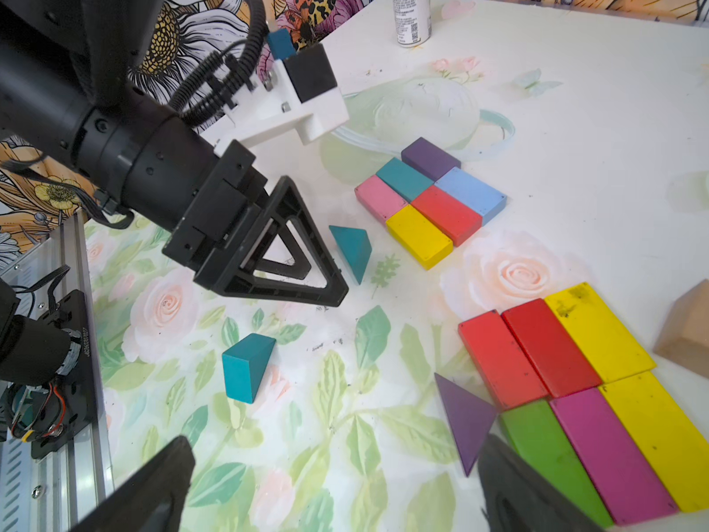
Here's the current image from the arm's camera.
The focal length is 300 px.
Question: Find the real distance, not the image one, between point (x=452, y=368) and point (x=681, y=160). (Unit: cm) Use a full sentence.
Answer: The Euclidean distance from point (x=452, y=368) to point (x=681, y=160) measures 24.9 centimeters.

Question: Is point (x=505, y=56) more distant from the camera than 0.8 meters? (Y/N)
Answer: N

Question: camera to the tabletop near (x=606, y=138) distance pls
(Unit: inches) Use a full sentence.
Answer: The tabletop near (x=606, y=138) appears at a camera distance of 11.7 inches.

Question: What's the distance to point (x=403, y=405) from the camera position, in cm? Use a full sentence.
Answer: Point (x=403, y=405) sits 22.2 centimeters from the camera.

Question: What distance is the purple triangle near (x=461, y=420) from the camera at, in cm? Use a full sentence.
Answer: The camera is separated from the purple triangle near (x=461, y=420) by 18.4 centimeters.

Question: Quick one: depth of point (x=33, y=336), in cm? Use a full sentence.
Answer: Along the camera's viewing axis, point (x=33, y=336) is 28.9 centimeters out.

